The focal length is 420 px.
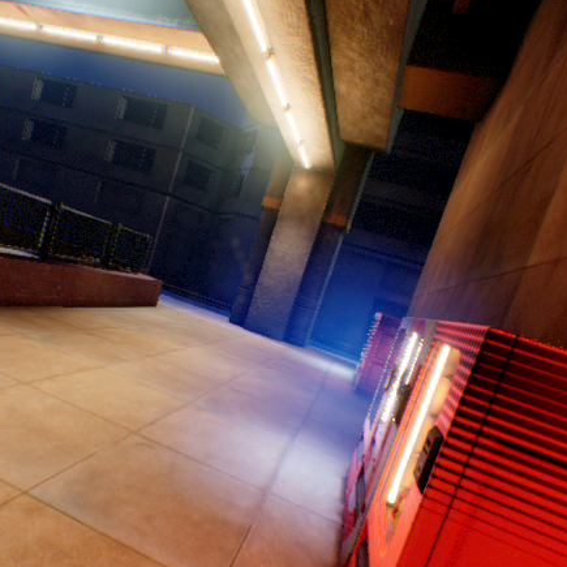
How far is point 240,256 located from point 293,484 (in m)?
23.7

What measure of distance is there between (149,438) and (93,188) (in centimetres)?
2955

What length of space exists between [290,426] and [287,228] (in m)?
10.2

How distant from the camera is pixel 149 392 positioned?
5455 millimetres

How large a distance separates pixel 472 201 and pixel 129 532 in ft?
27.4

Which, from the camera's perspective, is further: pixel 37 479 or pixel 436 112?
pixel 436 112

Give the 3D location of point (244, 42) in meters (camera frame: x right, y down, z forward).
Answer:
(-0.82, -4.60, 8.57)

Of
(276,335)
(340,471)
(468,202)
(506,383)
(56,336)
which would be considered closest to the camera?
(506,383)

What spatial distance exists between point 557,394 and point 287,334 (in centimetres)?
1394

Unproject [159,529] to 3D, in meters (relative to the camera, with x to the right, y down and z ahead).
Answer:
(-0.90, 1.79, 2.77)

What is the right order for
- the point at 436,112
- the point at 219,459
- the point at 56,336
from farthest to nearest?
the point at 436,112 → the point at 56,336 → the point at 219,459

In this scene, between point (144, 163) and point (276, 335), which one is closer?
point (276, 335)

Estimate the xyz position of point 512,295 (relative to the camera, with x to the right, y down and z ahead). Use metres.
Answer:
(2.22, 0.15, 4.37)

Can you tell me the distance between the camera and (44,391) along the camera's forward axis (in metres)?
4.37

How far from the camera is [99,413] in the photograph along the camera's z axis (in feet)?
14.1

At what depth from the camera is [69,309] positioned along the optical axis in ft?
29.6

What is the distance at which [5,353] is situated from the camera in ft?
16.7

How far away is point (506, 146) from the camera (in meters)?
7.46

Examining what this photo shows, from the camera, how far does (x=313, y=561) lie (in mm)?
3047

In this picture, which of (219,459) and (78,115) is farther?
(78,115)

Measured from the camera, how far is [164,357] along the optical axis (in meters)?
7.59

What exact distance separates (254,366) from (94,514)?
677 centimetres

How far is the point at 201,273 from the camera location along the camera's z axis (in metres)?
30.1
